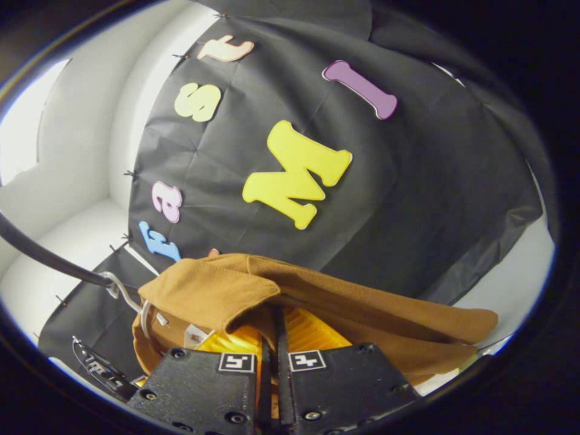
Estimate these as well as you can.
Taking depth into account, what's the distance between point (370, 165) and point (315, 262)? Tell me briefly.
Best guess: 468 mm.

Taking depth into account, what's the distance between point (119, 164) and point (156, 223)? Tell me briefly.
Best guess: 1104 mm.

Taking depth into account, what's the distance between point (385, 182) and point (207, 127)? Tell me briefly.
Best guess: 681 mm.

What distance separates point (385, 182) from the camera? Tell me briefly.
596 mm or so.

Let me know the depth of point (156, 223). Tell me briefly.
About 839 mm.

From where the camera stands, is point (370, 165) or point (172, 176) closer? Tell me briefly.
Point (370, 165) is nearer the lens.

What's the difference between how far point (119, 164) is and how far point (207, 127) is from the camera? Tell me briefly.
578 mm more distance.

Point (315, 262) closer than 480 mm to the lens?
No.

